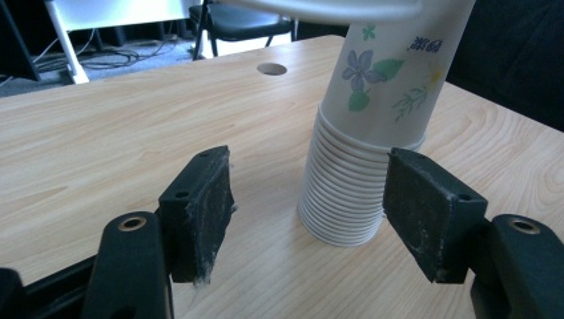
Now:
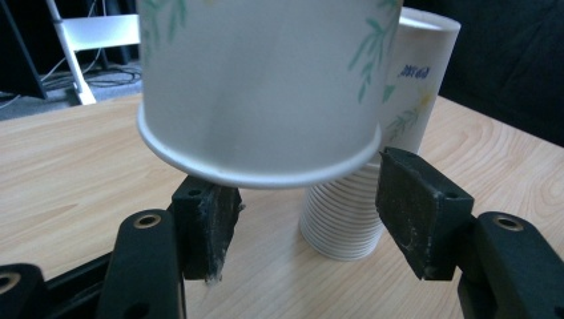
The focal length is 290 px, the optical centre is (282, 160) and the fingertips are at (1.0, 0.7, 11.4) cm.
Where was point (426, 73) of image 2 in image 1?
[438, 47]
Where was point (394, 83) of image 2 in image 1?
[403, 56]
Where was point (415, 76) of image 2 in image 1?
[426, 49]
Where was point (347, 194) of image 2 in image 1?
[349, 178]
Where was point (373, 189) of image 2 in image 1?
[376, 172]
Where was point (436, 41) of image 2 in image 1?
[452, 11]
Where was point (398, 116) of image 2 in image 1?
[405, 94]
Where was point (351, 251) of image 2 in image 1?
[351, 237]
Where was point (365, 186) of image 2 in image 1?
[366, 169]
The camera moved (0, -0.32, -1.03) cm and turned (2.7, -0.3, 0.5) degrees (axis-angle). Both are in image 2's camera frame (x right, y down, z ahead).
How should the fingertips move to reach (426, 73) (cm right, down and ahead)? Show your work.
Match in image 1: (438, 47)
Lens distortion: small, but the parallax is too slight for a reliable depth
Estimated depth ≈ 15.0 cm
Right of the camera = (x - centre x) · depth / focal length = (426 - 282) · 15.0 / 290 = 7.4 cm
Down from the camera = (y - centre y) · depth / focal length = (73 - 160) · 15.0 / 290 = -4.5 cm
From the fingertips = (right, down, depth) - fingertips = (7.4, -4.5, 15.0) - (1.0, 0.7, 11.4) = (6.4, -5.2, 3.6) cm
Would closing now pinch that exact spot? no
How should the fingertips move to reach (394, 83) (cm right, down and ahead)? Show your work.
Match in image 1: (403, 56)
Lens distortion: small
Corrected for the turn = (403, 56) rotated by (-2.7, 0.3, -0.5) degrees = (402, 70)
Parallax in y = 70 - 83 = -13 px
Pixels from centre = 70 - 160 = -90 px
Depth = (focal length · move down - pixels from centre · move ahead) / parallax = (290 · (-0.32) - (-90) · (-1.03)) / (-13) = (-92.8 - 92.7) / (-13) = -185.5 / (-13) = 14.3 cm
Right of the camera = (x - centre x) · depth / focal length = (394 - 282) · 14.3 / 290 = 5.5 cm
Down from the camera = (y - centre y) · depth / focal length = (83 - 160) · 14.3 / 290 = -3.8 cm
From the fingertips = (right, down, depth) - fingertips = (5.5, -3.8, 14.3) - (1.0, 0.7, 11.4) = (4.5, -4.5, 2.9) cm
Would closing now pinch that exact spot? no
